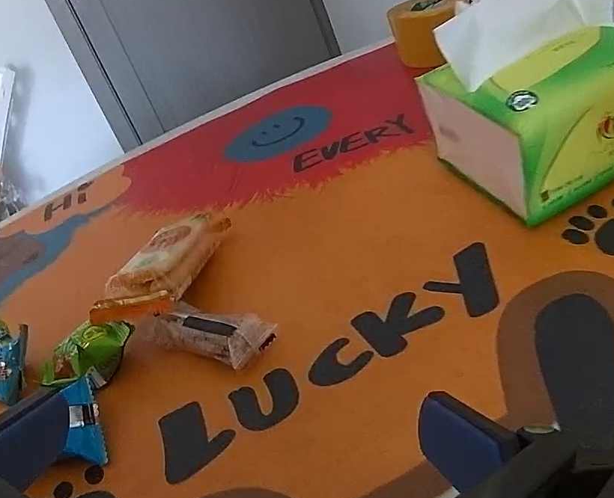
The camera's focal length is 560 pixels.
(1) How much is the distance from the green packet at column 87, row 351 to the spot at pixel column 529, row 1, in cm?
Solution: Going straight from the green packet at column 87, row 351 to the spot at pixel column 529, row 1 covers 29 centimeters.
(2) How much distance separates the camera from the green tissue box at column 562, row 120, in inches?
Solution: The green tissue box at column 562, row 120 appears at a camera distance of 9 inches.
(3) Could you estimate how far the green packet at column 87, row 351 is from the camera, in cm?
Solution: From where the picture was taken, the green packet at column 87, row 351 is about 26 centimeters away.
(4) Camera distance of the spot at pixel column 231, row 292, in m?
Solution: The camera is separated from the spot at pixel column 231, row 292 by 0.30 meters.
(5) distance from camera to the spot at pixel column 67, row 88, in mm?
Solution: The depth of the spot at pixel column 67, row 88 is 1724 millimeters.
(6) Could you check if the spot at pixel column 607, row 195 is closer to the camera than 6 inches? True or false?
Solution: False
